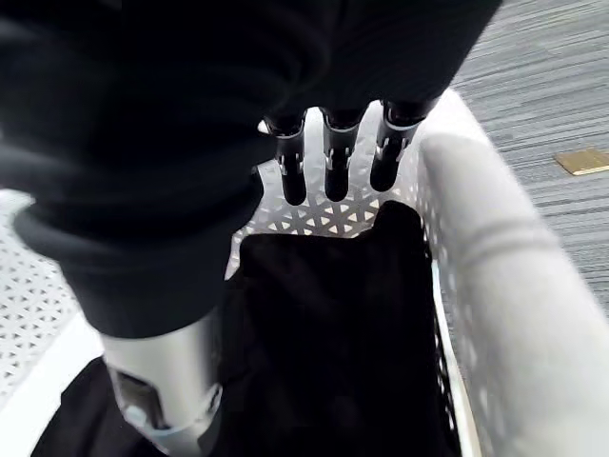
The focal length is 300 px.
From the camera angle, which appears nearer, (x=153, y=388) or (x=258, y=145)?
(x=258, y=145)

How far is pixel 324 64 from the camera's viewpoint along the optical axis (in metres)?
0.061

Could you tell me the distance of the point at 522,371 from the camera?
7.7cm

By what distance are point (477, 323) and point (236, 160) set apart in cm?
8.7

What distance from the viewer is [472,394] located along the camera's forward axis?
3.92 inches

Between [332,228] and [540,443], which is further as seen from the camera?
[332,228]

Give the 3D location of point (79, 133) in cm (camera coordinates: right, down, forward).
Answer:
(-3.3, -1.7, 4.7)

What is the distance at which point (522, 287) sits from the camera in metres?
0.087

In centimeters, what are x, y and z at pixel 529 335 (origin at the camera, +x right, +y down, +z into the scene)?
(6.3, 2.5, 8.0)

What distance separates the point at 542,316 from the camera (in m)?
0.080

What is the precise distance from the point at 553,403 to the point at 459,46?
8.6cm

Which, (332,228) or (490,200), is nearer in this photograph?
(490,200)

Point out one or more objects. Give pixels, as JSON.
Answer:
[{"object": "black garment", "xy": [333, 313]}]

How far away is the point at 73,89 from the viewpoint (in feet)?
0.146

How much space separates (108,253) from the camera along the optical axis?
0.058m

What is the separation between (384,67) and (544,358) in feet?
0.266

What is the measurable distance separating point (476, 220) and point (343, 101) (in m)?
0.064

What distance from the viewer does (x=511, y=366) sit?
3.17 inches
